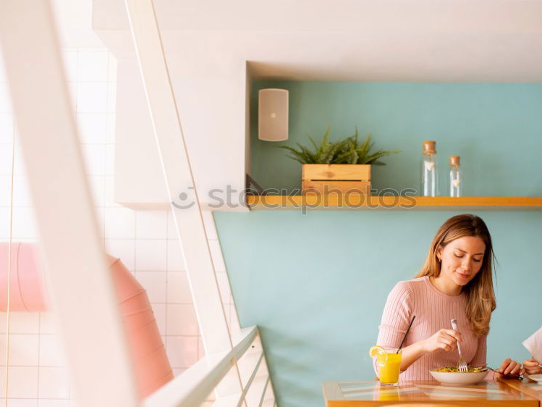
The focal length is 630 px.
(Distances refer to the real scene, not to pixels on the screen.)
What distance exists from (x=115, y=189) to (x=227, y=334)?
1.36 metres

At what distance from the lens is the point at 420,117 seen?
3274mm

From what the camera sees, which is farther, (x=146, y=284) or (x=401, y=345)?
(x=146, y=284)

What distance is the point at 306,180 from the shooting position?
121 inches

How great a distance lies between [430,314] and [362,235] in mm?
1196

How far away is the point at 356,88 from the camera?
131 inches

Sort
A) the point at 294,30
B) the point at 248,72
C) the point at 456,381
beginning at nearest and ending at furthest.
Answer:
the point at 456,381 → the point at 294,30 → the point at 248,72

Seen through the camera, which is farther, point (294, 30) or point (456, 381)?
point (294, 30)

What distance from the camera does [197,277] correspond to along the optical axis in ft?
5.69

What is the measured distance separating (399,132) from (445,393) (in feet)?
6.08

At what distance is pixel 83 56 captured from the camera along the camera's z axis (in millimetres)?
3366

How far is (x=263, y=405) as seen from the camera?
3028 mm

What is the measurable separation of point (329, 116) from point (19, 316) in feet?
6.19

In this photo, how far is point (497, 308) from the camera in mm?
3184

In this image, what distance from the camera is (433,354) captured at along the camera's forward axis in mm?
2055

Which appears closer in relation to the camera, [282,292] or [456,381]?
[456,381]

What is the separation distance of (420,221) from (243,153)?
1.00m

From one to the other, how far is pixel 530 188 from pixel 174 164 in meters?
2.22

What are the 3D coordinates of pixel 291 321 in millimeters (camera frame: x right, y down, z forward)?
(104, 602, 3253)

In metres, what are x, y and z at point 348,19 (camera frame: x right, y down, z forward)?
(0.32, -0.77, 2.64)

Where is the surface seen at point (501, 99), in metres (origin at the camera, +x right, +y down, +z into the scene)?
(1.21, -0.54, 3.27)

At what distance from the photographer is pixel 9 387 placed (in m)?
3.28

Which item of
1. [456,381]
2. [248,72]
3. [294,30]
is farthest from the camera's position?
[248,72]
